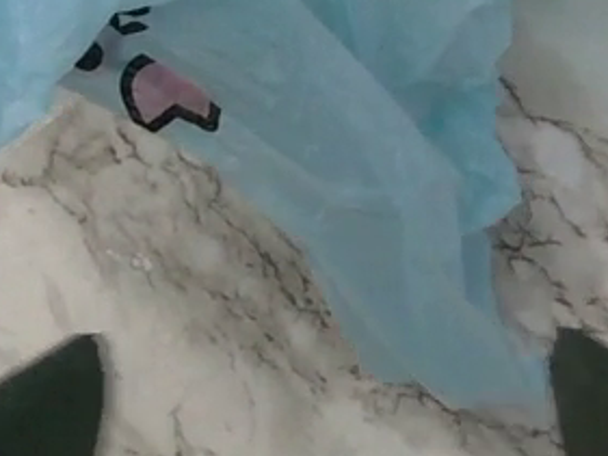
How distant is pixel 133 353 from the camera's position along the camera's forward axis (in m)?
0.286

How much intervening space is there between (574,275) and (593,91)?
57mm

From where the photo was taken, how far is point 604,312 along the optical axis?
25.2 centimetres

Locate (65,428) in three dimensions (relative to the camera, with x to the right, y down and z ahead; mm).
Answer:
(-36, 30, 130)

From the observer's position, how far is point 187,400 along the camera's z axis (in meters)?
0.280

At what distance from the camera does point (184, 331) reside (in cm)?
28.2

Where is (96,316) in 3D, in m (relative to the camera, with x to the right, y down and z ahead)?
(-0.069, 0.030, 0.289)

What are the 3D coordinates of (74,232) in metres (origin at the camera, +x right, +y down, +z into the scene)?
(-0.077, 0.002, 0.293)

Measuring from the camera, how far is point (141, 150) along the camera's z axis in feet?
0.947

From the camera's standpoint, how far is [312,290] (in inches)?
10.75

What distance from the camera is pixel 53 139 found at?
0.973 ft

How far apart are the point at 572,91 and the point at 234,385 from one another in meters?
0.142

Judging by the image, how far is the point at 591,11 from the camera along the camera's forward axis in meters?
0.258

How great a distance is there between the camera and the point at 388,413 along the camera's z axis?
26.5 cm
